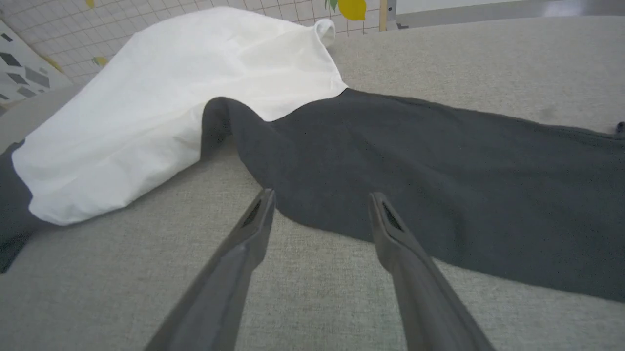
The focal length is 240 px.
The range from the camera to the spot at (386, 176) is 17 cm.
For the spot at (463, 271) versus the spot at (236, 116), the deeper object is the spot at (236, 116).
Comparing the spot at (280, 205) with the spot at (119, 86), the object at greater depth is the spot at (119, 86).
